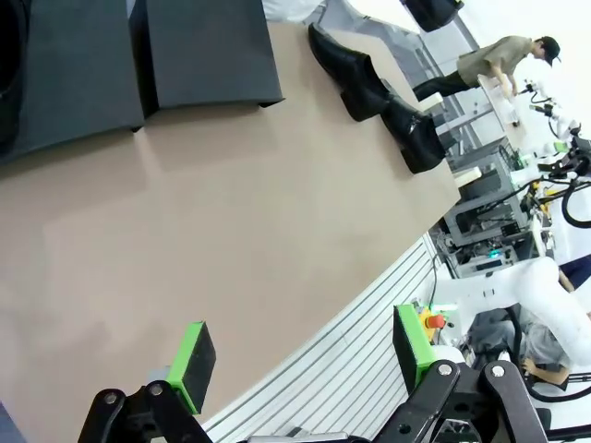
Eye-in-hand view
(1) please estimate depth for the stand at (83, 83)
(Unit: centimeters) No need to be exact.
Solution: Somewhere near 30 cm.
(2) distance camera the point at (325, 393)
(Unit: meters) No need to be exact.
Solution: I'd say 0.66 m.
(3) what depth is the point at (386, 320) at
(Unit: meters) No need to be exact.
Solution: Roughly 0.83 m from the viewpoint.
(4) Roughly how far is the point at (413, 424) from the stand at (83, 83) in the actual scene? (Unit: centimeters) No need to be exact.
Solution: Roughly 41 cm.
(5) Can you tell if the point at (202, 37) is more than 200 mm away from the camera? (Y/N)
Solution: Y.
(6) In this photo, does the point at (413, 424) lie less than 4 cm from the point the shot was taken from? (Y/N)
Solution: N.
